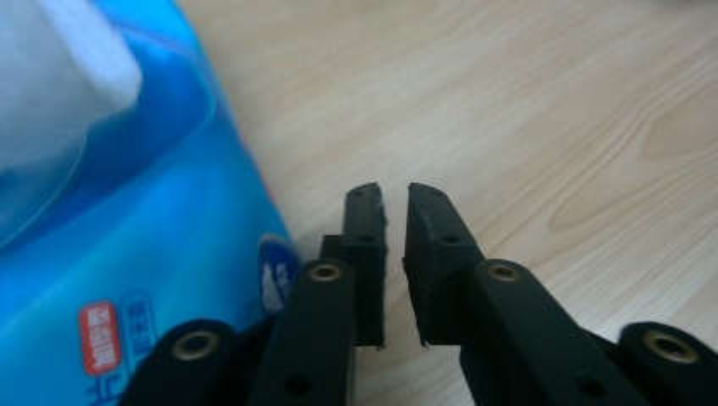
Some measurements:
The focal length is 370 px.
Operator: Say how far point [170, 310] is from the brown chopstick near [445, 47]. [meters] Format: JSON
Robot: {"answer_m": null}
Operator: Locate the pack with one point. Format: JSON
Robot: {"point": [102, 220]}
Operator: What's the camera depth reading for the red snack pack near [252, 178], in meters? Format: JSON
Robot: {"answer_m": null}
